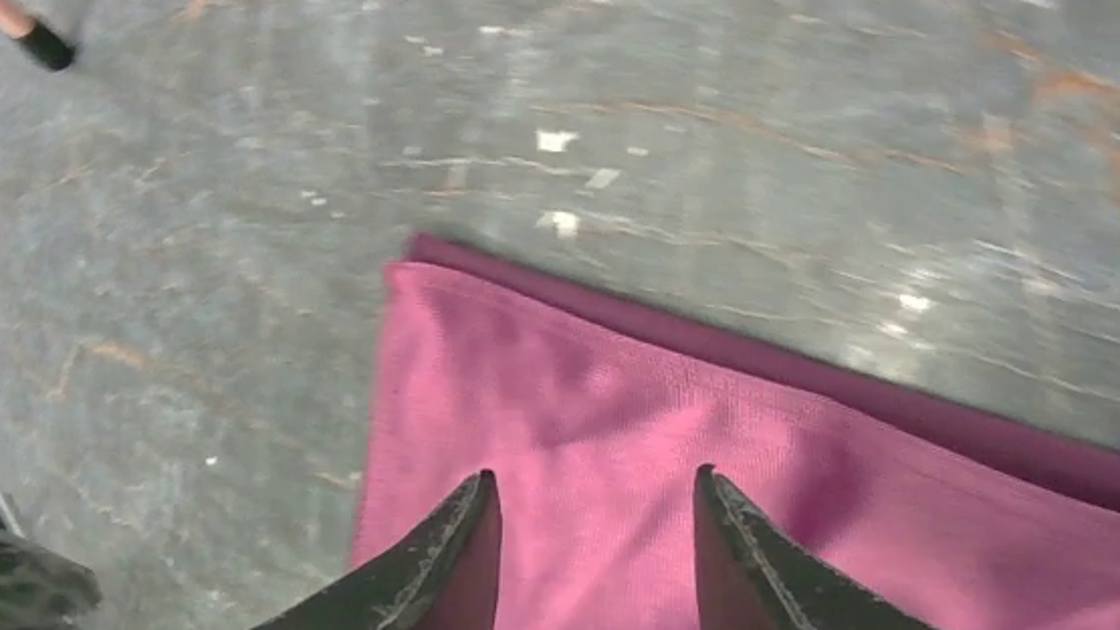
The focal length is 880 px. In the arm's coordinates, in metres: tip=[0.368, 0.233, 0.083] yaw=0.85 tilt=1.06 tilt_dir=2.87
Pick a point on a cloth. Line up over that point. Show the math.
Cloth: at (1046, 542)
Going straight down, the gripper lands at: (783, 467)
Error right in the picture ≈ 0.057 m
Error up in the picture ≈ -0.013 m
Picture right, in the arm's axes = (cos(yaw), sin(yaw)) = (cos(0.85), sin(0.85)) = (0.660, 0.751)
Picture up, in the arm's axes = (-sin(yaw), cos(yaw)) = (-0.751, 0.660)
Move = error right · picture right + error up · picture up = 0.057 · (0.660, 0.751) + (-0.013) · (-0.751, 0.660) = (0.047, 0.034) m
Target = tip + move = (0.368, 0.233) + (0.047, 0.034) = (0.415, 0.267) m
Distance to move = √(0.047² + 0.034²) = 0.058 m
Lined up before moving (within 0.02 m)? 0.058 ≥ 0.02, so no
